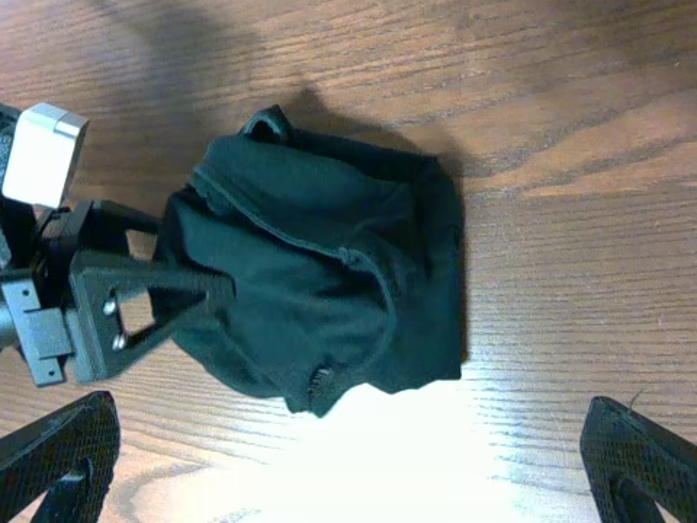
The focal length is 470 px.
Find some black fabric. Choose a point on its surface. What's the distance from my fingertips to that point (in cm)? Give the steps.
Where the fingertips would meet: pixel (348, 432), depth: about 9.5 cm
Black fabric: pixel (311, 212), depth: about 25.0 cm
Forward = object depth - fingertip depth = 25.0 - 9.5 = 15.5 cm
Right of the fingertips: about -2.0 cm
Down from the fingertips: about -5.9 cm
Distance = sqrt(forward^2 + right^2 + down^2) = sqrt(15.5^2 + (-2.0)^2 + (-5.9)^2) = 16.7 cm
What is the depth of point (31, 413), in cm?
40.9
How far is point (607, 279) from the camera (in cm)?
24.6
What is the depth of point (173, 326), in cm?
24.8
